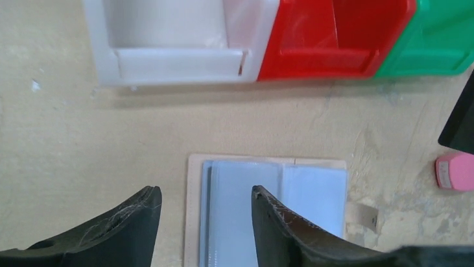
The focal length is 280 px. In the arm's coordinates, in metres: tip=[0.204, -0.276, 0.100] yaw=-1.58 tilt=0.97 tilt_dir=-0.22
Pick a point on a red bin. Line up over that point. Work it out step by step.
Red bin: at (340, 24)
Spot straight below the gripper: (178, 186)
Gap right in the picture ≈ 0.158 m
Gap up in the picture ≈ 0.163 m
Picture right, in the arm's axes = (cos(yaw), sin(yaw)) = (cos(-1.58), sin(-1.58)) = (-0.009, -1.000)
Picture up, in the arm's axes = (-sin(yaw), cos(yaw)) = (1.000, -0.009)
Move = gap right * picture right + gap up * picture up = 0.158 * (-0.009, -1.000) + 0.163 * (1.000, -0.009) = (0.162, -0.159) m
Target = tip + move = (0.204, -0.276) + (0.162, -0.159) = (0.366, -0.435) m
Length of the move = sqrt(0.162^2 + (-0.159)^2) = 0.227 m
Lined up to begin with (within 0.02 m)? 0.227 >= 0.02, so no
